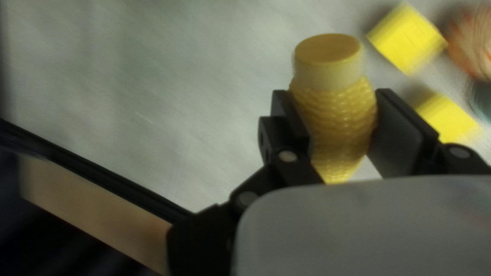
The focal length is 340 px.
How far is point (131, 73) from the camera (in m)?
0.426
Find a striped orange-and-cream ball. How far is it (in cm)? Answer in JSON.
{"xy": [481, 34], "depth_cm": 24.8}
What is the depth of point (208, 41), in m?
0.373
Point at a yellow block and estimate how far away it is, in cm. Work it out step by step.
Position in the image: (406, 37)
Edges: (385, 17), (429, 61)
Apparent size = sqrt((429 - 385)^2 + (61 - 17)^2) = 62 px
Actual size: about 5.6 cm
Distance = focal length * actual size / apparent size = 340 * 5.6 / 62 = 30.7 cm
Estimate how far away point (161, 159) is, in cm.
46.4
